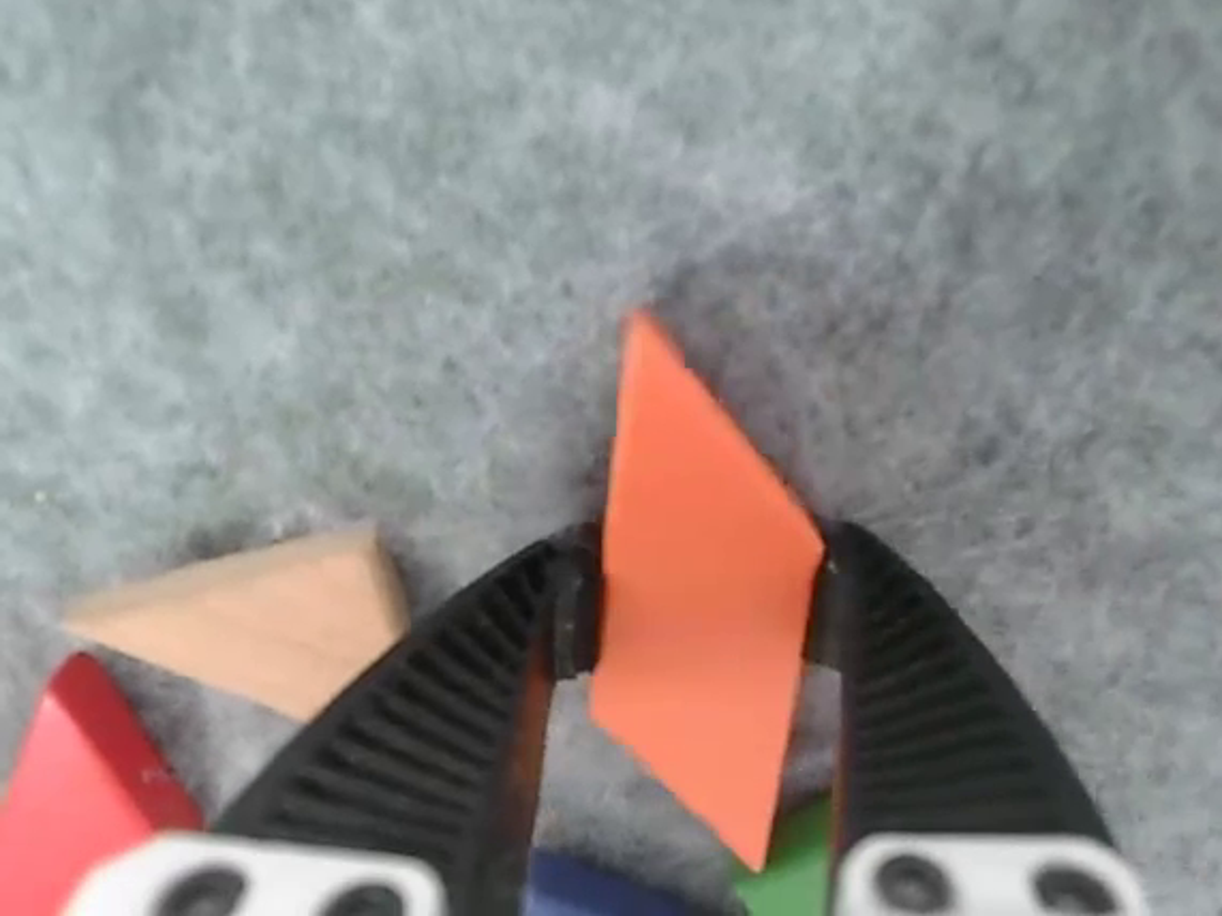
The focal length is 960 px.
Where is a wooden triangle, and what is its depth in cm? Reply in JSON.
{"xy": [249, 617], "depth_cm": 10.9}
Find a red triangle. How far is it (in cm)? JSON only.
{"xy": [63, 786], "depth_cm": 11.4}
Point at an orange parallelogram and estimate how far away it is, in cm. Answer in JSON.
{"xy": [698, 572], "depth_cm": 11.1}
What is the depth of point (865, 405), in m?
0.111
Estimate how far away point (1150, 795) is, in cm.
13.3
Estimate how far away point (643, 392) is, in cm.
10.1
